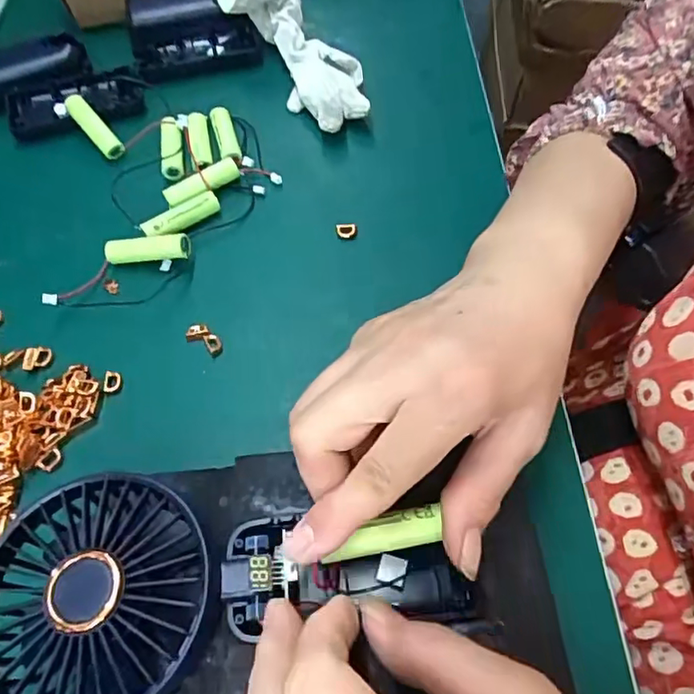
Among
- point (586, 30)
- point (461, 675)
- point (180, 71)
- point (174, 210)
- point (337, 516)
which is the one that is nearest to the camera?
point (461, 675)

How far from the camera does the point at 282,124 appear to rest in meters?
0.42

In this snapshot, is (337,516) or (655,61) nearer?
(337,516)

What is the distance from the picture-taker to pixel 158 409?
0.996ft

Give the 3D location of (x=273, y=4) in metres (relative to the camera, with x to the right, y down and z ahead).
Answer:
(-0.055, -0.257, 0.434)

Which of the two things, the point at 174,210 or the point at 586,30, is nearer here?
the point at 174,210

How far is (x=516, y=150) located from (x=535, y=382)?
187 mm

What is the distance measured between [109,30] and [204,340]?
31.9cm

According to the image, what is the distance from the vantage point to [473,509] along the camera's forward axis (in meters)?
0.21

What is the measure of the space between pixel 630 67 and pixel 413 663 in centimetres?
30.5

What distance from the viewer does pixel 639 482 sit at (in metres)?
0.30

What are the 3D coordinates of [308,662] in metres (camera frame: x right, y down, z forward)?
(-0.011, 0.088, 0.162)

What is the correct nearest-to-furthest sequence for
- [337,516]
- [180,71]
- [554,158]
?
[337,516], [554,158], [180,71]

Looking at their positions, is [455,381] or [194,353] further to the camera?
[194,353]

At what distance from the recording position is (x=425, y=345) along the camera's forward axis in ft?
0.68

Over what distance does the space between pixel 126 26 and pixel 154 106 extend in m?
0.10

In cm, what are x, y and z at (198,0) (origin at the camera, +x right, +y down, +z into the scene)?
(-11.6, -27.1, 45.0)

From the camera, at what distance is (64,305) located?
1.102 feet

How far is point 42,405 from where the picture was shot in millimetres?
301

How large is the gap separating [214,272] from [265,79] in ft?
0.59

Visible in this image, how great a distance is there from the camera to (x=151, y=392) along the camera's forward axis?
31.0cm

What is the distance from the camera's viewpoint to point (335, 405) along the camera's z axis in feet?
0.69

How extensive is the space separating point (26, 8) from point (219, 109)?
0.22 m
